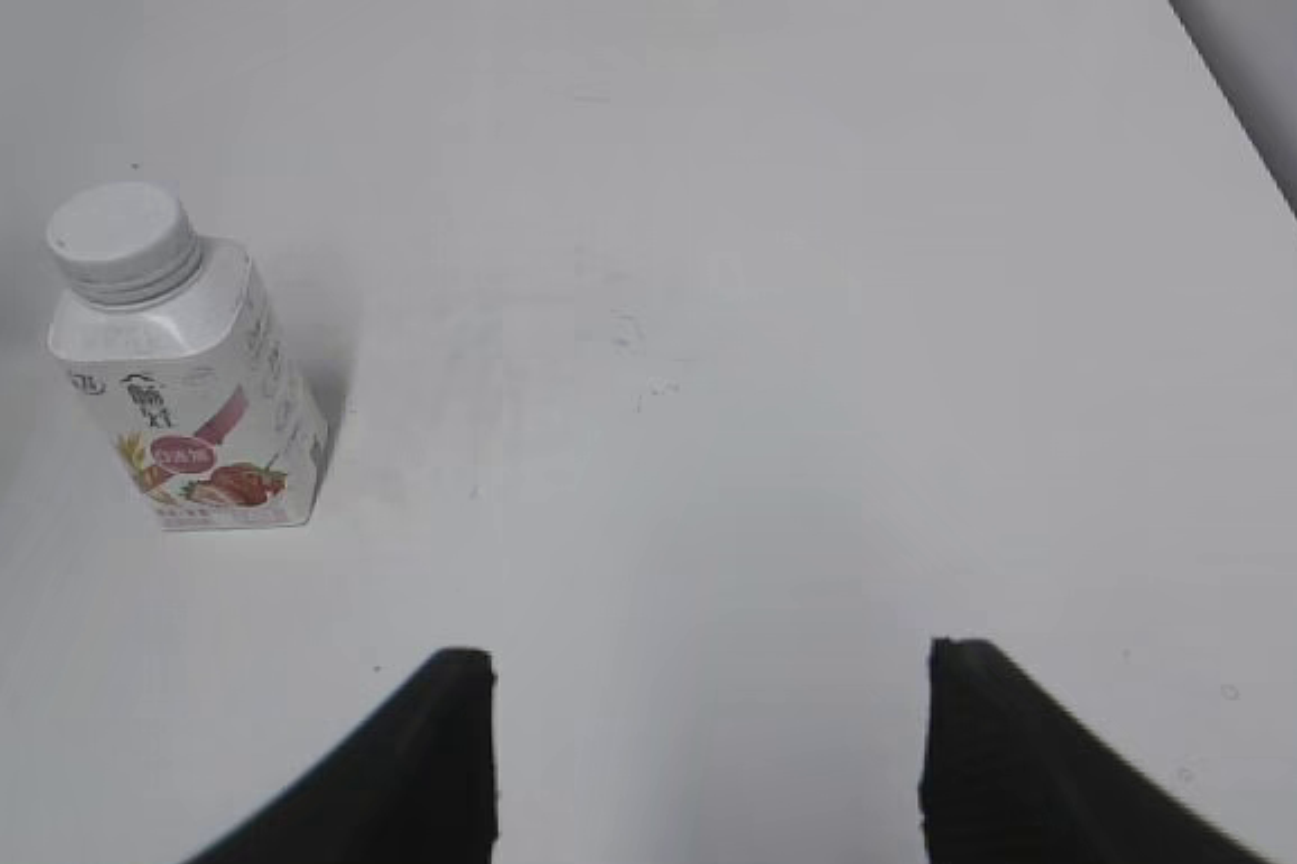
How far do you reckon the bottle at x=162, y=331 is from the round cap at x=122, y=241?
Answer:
2.9 centimetres
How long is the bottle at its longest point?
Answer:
13.2 centimetres
